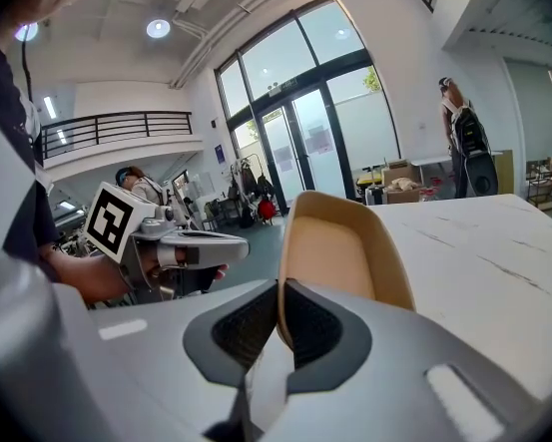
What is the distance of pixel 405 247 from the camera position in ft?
0.913

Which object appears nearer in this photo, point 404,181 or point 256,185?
point 404,181

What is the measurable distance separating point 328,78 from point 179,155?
15.160ft

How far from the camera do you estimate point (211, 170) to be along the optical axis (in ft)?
13.752

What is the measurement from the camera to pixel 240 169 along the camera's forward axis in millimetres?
3205

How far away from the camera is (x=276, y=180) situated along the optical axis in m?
3.382

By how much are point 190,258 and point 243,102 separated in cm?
420.2

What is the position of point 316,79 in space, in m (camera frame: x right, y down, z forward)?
(0.733, -2.598, 2.036)

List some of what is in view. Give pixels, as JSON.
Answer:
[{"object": "container", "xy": [335, 247]}]

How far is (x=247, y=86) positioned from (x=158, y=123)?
105.08 inches

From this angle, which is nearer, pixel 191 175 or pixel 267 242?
pixel 267 242

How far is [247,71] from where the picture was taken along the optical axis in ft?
8.635

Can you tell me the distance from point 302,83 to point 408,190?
2650mm

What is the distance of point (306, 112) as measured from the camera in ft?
8.028

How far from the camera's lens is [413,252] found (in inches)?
9.99

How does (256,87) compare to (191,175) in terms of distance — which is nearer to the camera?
(256,87)

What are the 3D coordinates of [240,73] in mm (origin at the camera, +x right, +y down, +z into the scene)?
(-957, -3657, 2733)

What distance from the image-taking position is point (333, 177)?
2.694 m
